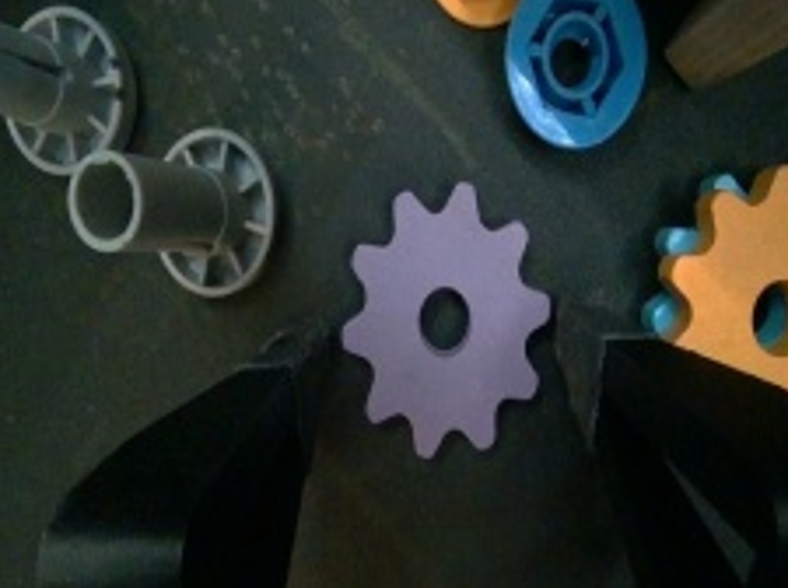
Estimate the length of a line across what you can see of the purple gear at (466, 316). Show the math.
Actual size: about 5.2 cm
Opposite edges: (343, 338), (547, 302)
Apparent size = sqrt((547 - 343)^2 + (338 - 302)^2) = 207 px
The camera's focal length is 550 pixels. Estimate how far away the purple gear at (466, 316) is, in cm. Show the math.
Distance = focal length * actual size / apparent size = 550 * 5.2 / 207 = 13.8 cm
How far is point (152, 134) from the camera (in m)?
0.144
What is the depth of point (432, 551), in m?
0.147
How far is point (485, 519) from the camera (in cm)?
14.6
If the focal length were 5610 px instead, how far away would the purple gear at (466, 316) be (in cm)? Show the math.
Distance = focal length * actual size / apparent size = 5610 * 5.2 / 207 = 140.9 cm
